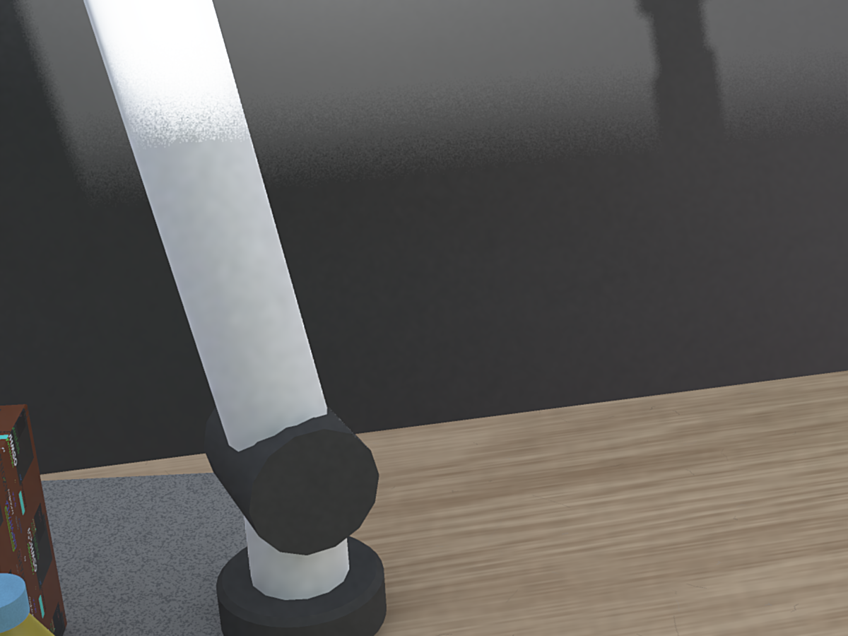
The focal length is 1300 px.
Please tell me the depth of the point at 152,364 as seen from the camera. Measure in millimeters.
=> 1352 millimeters
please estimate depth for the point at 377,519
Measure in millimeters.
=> 916 millimeters
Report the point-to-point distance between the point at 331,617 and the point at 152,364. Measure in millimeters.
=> 651 millimeters
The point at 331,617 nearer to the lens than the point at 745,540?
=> yes
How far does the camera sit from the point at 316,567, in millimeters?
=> 765 millimeters
